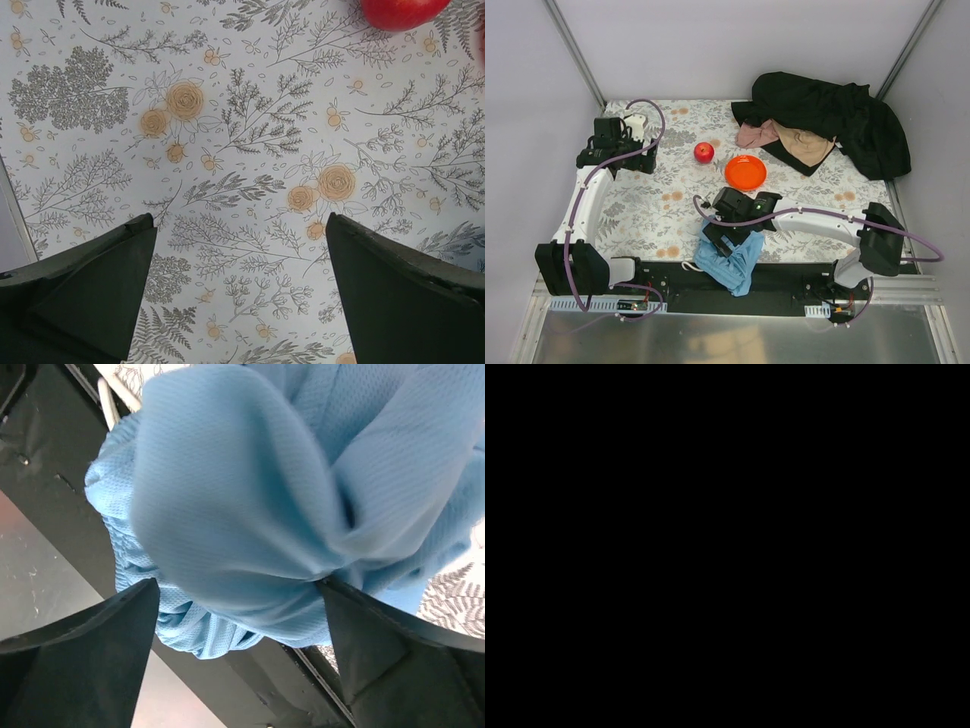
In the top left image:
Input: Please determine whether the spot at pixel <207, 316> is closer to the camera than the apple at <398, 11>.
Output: no
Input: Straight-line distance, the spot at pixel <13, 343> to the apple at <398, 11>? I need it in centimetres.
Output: 30.4 cm
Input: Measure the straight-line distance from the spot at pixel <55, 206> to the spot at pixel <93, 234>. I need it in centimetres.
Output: 5.3 cm
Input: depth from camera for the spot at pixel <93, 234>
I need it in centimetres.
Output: 33.4 cm
